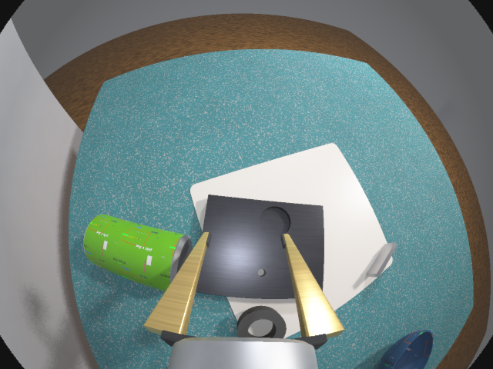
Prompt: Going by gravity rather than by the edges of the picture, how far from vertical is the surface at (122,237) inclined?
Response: 66°

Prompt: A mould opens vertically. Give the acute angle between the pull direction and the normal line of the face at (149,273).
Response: 25°

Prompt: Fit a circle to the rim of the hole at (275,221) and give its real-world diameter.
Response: 4 cm

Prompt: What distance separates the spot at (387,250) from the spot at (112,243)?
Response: 35 cm

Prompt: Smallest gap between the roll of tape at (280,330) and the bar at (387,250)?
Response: 14 cm

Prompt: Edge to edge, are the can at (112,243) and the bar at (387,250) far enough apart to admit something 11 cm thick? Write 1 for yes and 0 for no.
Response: 1

